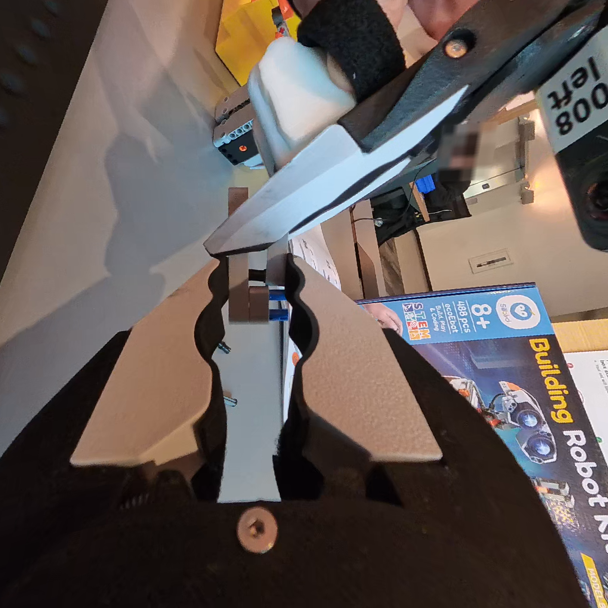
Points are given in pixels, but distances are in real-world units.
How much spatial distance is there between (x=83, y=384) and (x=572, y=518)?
1.495ft

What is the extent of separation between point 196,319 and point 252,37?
36.5cm

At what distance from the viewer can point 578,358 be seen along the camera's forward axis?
1.619ft

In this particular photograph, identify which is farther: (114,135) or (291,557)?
(114,135)

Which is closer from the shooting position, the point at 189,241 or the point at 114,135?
the point at 114,135

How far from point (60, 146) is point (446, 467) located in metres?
0.219

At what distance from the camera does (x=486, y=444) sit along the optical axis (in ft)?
0.236

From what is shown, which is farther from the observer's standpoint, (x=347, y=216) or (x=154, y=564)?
(x=347, y=216)

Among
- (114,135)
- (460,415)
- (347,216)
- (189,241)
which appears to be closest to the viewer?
(460,415)

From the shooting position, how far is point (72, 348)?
153 mm

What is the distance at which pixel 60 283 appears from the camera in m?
0.154

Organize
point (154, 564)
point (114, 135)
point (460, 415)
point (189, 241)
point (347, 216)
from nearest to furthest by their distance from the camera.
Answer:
point (154, 564), point (460, 415), point (114, 135), point (189, 241), point (347, 216)

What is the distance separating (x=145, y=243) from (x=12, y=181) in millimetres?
84

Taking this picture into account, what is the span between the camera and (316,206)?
0.418 ft

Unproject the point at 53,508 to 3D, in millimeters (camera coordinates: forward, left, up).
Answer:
(53, 41, -33)

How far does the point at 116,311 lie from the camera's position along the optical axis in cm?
17.8

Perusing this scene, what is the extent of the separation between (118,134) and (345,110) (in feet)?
0.546

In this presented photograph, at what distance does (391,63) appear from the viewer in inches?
4.49

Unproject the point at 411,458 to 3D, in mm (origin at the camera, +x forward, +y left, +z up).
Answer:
(68, -19, -28)

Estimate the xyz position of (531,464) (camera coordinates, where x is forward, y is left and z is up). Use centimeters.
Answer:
(38.6, -22.2, -15.7)

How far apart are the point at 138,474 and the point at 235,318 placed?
0.078m

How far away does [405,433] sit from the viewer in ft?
0.235

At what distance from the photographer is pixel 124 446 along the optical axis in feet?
0.207
